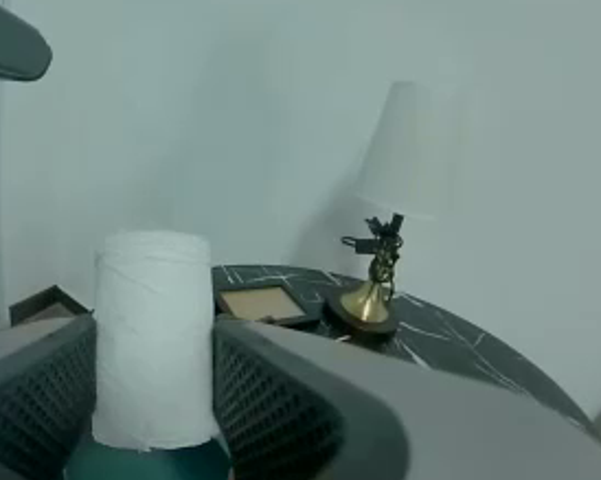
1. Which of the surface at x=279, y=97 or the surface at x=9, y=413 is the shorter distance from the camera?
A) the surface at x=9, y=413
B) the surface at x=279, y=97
A)
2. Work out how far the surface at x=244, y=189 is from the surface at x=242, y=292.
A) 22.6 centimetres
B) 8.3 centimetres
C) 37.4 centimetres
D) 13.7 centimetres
C)
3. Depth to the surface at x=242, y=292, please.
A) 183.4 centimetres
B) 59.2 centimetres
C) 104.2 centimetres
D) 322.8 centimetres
B)
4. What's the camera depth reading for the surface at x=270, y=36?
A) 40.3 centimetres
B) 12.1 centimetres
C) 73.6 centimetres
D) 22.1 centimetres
C)
